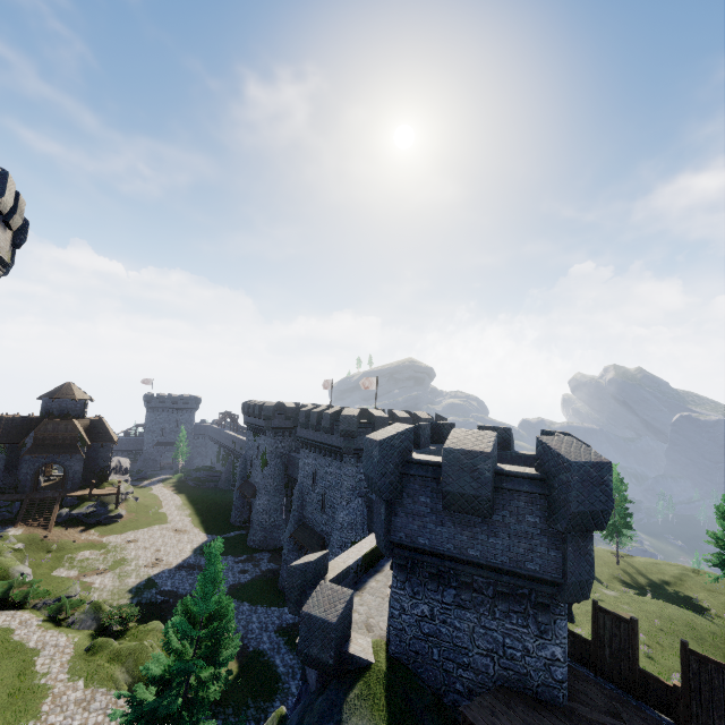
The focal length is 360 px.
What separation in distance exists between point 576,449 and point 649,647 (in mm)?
34977

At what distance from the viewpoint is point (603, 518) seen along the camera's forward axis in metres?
9.23

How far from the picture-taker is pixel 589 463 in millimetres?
9133

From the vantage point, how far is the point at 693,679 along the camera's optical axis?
29.4 feet

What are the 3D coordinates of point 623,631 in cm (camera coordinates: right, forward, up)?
(739, 1026, -761)

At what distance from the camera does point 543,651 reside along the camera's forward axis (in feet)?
31.6

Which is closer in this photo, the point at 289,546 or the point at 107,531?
the point at 289,546

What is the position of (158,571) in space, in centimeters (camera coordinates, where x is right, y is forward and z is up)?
(-2011, 3566, -2056)

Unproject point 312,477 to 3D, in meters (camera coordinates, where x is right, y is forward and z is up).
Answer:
(-4.75, 34.16, -10.83)

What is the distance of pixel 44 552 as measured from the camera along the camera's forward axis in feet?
122

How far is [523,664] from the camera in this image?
32.1 ft

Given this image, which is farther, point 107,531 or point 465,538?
point 107,531

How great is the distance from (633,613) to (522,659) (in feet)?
125

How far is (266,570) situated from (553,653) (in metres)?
35.4

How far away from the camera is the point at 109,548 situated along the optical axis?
131ft

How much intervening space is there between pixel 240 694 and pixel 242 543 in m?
24.5

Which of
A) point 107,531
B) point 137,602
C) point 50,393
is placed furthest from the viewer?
point 50,393

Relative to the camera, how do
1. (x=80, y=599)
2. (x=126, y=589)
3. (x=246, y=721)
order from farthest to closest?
(x=126, y=589) > (x=80, y=599) > (x=246, y=721)

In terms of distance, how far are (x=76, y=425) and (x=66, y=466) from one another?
526 cm

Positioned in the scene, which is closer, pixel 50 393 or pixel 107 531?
pixel 107 531

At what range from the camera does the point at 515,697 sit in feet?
31.3

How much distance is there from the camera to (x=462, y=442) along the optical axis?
1063 cm

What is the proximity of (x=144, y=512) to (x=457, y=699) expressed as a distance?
55431 mm
